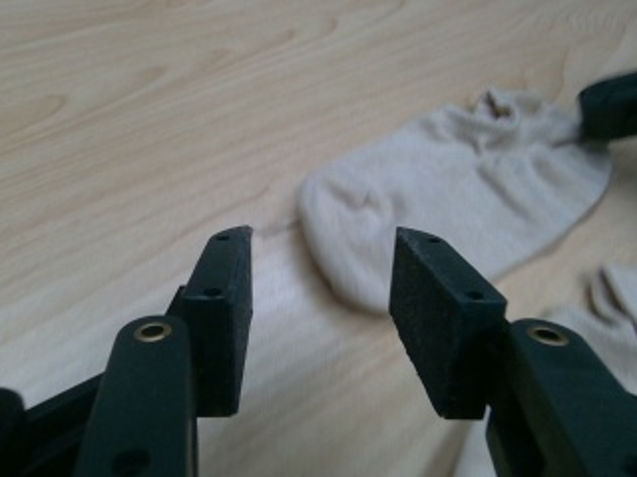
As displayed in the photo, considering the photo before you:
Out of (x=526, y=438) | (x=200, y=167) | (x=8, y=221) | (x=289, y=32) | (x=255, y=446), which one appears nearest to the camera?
(x=526, y=438)

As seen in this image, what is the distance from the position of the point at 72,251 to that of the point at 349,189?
10.8cm

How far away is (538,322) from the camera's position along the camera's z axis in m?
0.074

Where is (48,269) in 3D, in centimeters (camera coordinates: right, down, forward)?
(-9.1, 1.0, 13.8)

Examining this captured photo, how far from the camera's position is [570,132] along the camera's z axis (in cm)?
23.8

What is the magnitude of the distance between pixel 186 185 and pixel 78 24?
0.426 ft

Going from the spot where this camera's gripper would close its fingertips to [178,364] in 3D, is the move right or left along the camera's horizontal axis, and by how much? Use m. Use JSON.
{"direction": "left", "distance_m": 0.020}

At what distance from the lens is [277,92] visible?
0.216 m

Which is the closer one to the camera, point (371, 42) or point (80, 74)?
point (80, 74)

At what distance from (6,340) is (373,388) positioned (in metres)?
0.114

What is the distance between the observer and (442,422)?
136mm

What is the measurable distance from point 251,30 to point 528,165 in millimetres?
166

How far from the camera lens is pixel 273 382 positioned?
132 millimetres

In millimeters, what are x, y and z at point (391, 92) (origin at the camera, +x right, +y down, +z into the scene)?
(38, -78, 233)

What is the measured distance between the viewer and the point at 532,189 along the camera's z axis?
20.8cm

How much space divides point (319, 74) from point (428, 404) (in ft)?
0.562

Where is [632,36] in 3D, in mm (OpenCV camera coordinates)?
(224, -145, 329)

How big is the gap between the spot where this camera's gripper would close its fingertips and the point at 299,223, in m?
0.059

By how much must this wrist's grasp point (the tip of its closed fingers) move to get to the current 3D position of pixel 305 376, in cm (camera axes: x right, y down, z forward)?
(-0.4, 3.7, 2.2)

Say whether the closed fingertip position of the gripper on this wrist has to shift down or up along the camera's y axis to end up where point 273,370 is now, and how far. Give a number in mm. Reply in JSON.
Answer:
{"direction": "down", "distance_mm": 35}

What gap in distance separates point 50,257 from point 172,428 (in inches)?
4.67

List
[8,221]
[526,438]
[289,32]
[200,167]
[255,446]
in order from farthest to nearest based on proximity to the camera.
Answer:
[289,32], [200,167], [8,221], [255,446], [526,438]

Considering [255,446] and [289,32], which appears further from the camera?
[289,32]

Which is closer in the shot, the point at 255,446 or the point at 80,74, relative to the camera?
the point at 255,446

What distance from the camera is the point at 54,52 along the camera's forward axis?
202mm

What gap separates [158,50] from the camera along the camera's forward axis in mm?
218

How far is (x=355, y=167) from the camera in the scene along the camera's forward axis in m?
0.192
